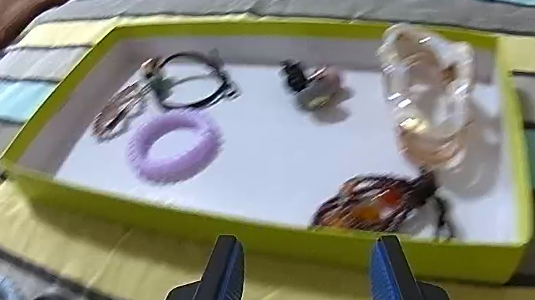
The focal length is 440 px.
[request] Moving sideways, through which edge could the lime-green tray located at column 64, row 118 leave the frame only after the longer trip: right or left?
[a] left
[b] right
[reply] [b]
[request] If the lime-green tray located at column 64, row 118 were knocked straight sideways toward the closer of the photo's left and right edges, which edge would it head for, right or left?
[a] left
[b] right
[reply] [a]
